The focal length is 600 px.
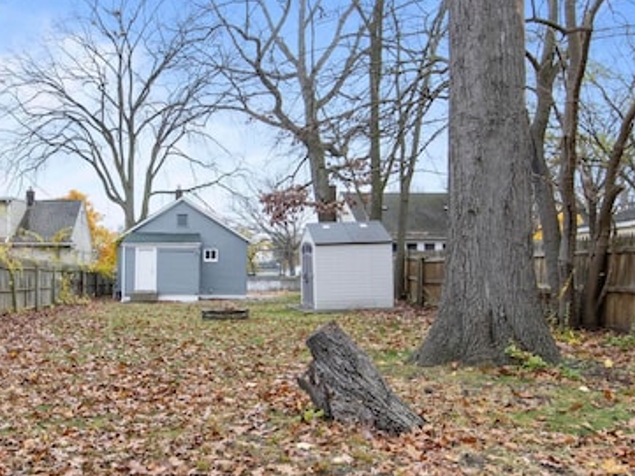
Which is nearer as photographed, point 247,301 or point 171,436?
point 171,436

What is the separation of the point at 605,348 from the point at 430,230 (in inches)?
1314

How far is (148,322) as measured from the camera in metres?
14.2

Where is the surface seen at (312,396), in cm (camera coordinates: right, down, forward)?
(-6, 136, 511)

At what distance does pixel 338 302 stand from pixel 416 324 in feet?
18.8

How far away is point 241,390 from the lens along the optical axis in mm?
6346

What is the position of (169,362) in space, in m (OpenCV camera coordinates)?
(-2.09, 1.77, 8.22)

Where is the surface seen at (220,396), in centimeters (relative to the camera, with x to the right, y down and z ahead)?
(-102, 166, 612)

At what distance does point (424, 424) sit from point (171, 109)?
29.2 metres

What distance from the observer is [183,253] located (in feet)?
88.4

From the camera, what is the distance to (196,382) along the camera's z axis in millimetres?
6894

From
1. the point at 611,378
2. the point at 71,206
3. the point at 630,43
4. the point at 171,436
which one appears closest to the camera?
the point at 171,436

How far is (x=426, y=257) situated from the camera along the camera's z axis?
2014 centimetres

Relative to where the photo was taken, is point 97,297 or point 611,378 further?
point 97,297

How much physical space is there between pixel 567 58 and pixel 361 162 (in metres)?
6.11

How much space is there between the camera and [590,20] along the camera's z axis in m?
10.4

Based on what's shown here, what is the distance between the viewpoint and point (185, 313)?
17.4m

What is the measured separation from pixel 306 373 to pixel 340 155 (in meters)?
8.55

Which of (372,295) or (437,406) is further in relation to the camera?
(372,295)

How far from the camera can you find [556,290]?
459 inches

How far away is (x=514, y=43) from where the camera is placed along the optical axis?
7572 mm

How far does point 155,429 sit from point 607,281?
9.17 meters

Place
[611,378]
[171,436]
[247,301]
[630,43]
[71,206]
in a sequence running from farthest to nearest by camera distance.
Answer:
[71,206]
[247,301]
[630,43]
[611,378]
[171,436]
